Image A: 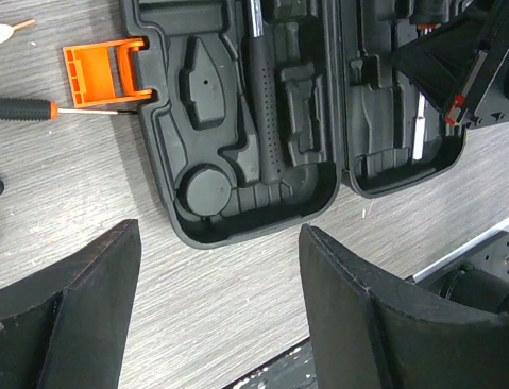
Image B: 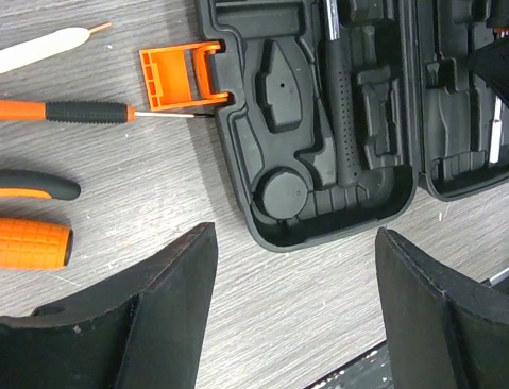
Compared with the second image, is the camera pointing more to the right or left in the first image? right
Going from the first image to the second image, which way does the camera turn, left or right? left
